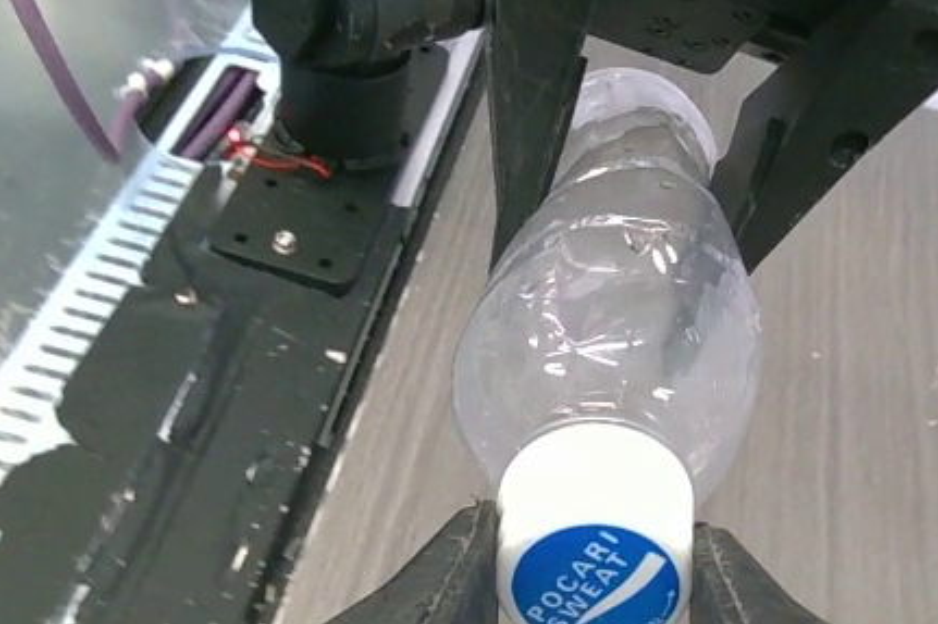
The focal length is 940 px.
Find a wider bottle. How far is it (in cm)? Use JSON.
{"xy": [610, 346], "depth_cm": 16.0}
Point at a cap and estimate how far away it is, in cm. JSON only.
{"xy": [597, 503], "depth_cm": 13.3}
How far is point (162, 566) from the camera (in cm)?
35.6
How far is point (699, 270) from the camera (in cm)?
17.5
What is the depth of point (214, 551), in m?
0.366
